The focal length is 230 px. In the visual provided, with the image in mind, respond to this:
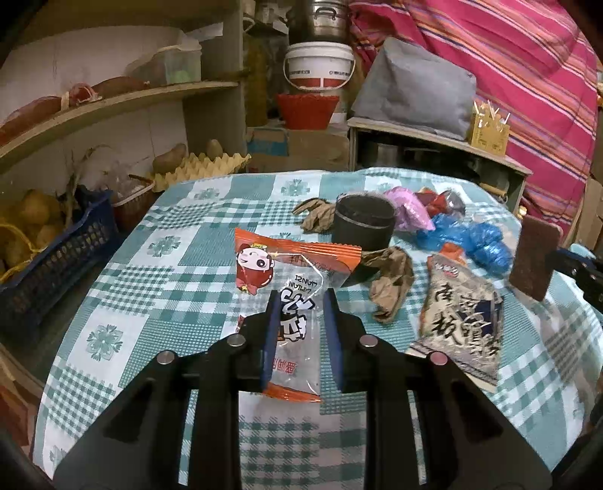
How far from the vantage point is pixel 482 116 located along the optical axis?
1.821 ft

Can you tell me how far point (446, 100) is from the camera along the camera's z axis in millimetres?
618

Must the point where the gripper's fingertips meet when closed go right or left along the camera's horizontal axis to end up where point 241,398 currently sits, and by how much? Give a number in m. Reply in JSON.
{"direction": "left", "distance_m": 0.041}

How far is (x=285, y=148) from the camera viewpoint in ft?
2.384

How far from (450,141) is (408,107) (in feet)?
0.720

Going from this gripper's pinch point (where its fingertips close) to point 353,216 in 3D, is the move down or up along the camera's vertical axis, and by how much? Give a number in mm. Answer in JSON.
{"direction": "up", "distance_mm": 55}

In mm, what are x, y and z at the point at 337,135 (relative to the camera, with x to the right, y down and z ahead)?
(111, -319, 652)

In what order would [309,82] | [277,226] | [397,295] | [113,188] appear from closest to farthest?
[397,295]
[277,226]
[113,188]
[309,82]

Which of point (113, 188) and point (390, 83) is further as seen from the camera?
point (390, 83)

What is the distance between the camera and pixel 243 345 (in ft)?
0.234

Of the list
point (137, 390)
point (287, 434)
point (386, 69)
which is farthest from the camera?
point (386, 69)

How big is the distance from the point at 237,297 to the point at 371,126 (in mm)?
735

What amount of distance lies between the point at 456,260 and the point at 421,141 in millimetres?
838

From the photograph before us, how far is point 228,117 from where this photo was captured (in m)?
0.688

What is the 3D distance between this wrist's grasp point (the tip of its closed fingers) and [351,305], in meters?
0.084

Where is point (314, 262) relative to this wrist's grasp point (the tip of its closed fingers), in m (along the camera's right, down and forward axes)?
(0.008, -0.022, 0.002)

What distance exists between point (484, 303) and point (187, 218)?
1.274 feet

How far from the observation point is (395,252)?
0.177 m

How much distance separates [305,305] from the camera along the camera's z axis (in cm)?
12.7

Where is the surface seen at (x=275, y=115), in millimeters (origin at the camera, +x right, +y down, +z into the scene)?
(-118, -569, 953)

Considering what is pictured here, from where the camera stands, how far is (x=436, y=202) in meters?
0.274

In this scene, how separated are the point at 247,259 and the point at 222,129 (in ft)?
2.460

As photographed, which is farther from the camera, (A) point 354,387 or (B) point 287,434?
(B) point 287,434

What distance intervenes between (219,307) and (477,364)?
0.222m

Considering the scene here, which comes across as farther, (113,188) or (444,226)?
(113,188)

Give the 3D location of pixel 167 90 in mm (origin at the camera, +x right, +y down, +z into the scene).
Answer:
(-293, -326, 366)

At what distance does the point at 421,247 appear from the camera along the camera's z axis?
0.863 feet
